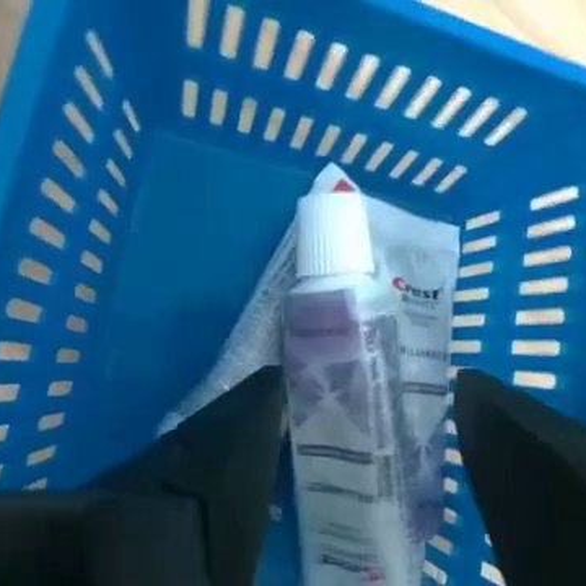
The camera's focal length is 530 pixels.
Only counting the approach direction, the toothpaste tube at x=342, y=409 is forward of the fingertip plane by 0.4 in.
